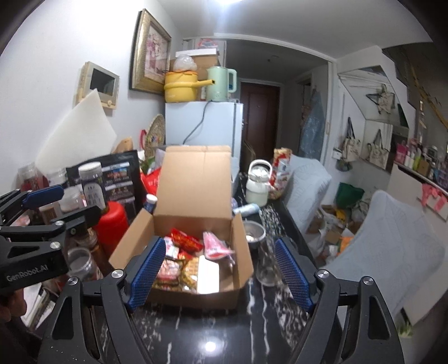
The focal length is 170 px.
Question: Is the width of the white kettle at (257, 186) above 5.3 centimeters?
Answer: Yes

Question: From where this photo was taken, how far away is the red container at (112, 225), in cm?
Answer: 34.6 centimeters

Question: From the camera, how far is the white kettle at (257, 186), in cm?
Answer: 67.8 centimeters

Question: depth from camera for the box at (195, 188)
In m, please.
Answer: 0.514 meters

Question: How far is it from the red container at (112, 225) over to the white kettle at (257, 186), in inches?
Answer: 20.9 inches

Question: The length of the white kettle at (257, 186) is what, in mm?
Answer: 188 millimeters

